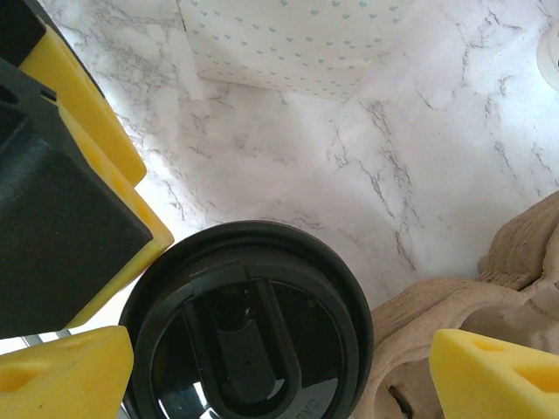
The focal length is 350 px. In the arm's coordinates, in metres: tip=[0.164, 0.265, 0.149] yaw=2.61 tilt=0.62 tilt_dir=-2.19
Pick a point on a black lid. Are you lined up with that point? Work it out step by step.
Black lid: at (247, 320)
Spot straight below the gripper: (277, 329)
Gap right in the image ~ -0.010 m
Gap up in the image ~ 0.003 m
Image right, in the arm's axes = (cos(yaw), sin(yaw)) = (cos(2.61), sin(2.61)) = (-0.862, 0.507)
Image up, in the arm's axes = (-sin(yaw), cos(yaw)) = (-0.507, -0.862)
Move = gap right * image right + gap up * image up = -0.010 * (-0.862, 0.507) + 0.003 * (-0.507, -0.862) = (0.007, -0.008) m
Goal = tip + move = (0.164, 0.265) + (0.007, -0.008) = (0.171, 0.257) m
Length of the move = sqrt(0.007**2 + (-0.008)**2) = 0.011 m
Lined up (within 0.02 m)? 0.011 < 0.02, so yes
